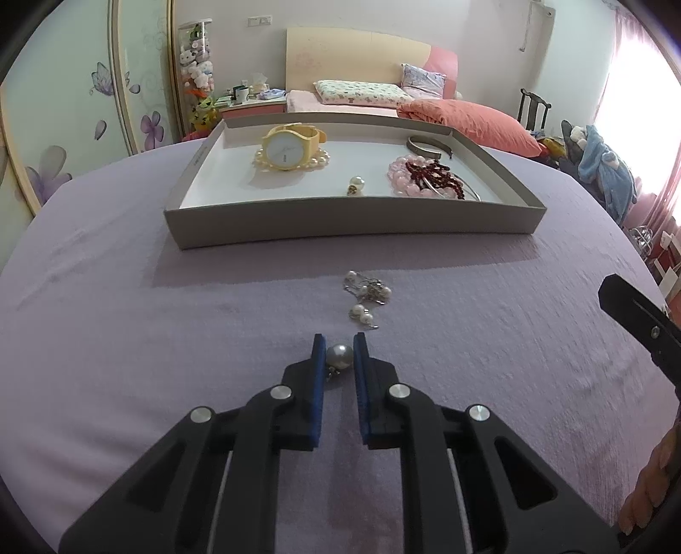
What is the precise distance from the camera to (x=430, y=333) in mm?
140

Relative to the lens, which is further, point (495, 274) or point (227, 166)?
point (227, 166)

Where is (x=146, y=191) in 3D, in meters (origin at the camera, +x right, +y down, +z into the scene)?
(-0.206, -0.092, 0.211)

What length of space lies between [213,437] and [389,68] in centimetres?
232.8

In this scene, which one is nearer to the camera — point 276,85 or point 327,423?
point 327,423

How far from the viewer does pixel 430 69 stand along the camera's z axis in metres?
1.577

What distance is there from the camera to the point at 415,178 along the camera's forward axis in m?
0.230

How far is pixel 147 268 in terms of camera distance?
0.150 meters

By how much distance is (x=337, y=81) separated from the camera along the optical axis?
155.2cm

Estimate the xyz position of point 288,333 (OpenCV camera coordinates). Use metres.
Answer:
(-0.027, 0.029, 0.133)

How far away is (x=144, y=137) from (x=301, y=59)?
1226 millimetres

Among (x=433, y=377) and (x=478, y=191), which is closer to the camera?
(x=433, y=377)

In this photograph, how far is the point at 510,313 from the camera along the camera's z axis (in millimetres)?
153

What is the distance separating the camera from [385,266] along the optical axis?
0.554 feet

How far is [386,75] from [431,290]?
2213 millimetres

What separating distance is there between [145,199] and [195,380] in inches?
8.04

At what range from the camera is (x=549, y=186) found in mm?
332

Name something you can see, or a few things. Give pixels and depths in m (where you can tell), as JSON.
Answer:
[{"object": "single pearl earring", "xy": [339, 356], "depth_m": 0.119}, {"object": "metal bangle", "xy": [429, 141]}, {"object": "grey tray", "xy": [353, 218], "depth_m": 0.169}, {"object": "yellow watch", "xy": [289, 147], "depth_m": 0.216}]
